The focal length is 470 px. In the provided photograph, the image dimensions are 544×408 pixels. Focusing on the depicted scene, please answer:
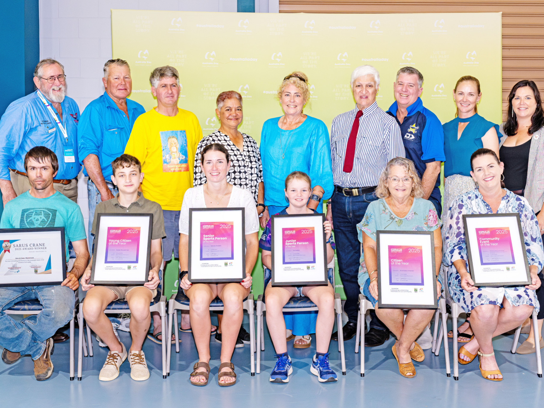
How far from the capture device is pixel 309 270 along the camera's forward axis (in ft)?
10.3

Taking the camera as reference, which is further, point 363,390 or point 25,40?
point 25,40

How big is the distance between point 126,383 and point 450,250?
7.70 ft

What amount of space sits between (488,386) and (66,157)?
3605 mm

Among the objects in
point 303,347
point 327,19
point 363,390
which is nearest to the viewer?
point 363,390

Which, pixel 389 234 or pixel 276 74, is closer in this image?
pixel 389 234

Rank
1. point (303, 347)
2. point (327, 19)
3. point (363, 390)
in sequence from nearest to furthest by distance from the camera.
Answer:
point (363, 390), point (303, 347), point (327, 19)

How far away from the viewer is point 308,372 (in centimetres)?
318

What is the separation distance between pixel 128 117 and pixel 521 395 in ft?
11.9

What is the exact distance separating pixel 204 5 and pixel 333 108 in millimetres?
2278

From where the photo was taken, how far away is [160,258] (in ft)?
10.8

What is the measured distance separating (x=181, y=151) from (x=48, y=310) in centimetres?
152

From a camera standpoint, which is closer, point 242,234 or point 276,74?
point 242,234

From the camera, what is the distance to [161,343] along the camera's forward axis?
3.71 metres

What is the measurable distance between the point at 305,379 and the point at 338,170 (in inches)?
64.0

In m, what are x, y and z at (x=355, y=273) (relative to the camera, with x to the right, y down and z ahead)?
(0.68, 0.57, 3.82)

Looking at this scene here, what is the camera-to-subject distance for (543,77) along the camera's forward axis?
6542mm

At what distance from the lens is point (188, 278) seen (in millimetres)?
3085

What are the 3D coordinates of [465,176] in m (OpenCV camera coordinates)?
(1.59, -0.23, 3.84)

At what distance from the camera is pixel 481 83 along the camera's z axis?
5.02 metres

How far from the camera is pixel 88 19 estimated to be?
568cm

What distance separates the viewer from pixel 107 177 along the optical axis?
397 centimetres

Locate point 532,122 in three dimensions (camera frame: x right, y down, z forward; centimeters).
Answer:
(207, -65, 372)
